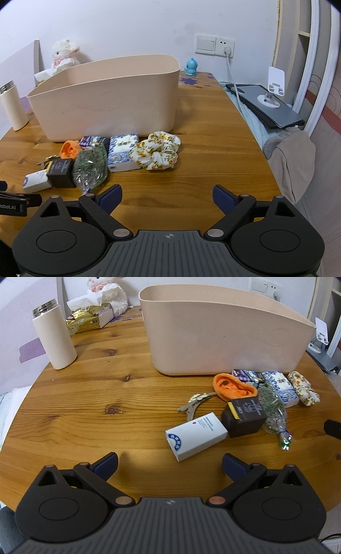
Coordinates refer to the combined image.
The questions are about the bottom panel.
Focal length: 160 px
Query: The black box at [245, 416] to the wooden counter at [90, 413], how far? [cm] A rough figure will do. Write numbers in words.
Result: twenty centimetres
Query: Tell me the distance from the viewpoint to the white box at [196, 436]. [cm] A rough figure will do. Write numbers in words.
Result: sixteen centimetres
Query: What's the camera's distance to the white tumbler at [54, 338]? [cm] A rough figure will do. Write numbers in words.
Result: twenty-two centimetres
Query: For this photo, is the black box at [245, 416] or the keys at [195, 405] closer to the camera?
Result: the black box
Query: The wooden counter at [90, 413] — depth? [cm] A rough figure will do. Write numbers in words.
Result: twenty centimetres
